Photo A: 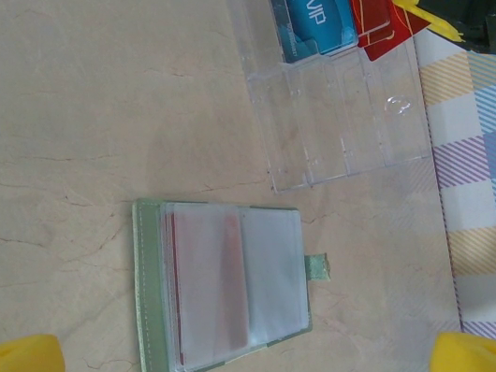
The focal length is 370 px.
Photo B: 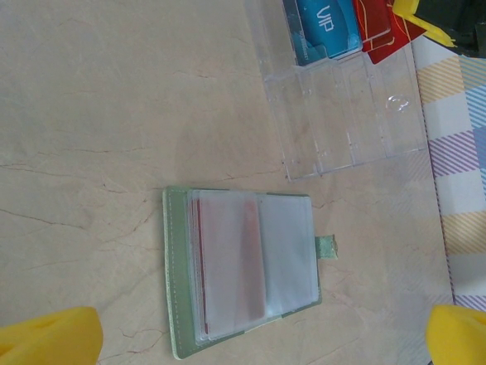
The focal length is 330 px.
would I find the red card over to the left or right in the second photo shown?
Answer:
Right.
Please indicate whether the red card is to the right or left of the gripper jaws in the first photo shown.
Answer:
Right.
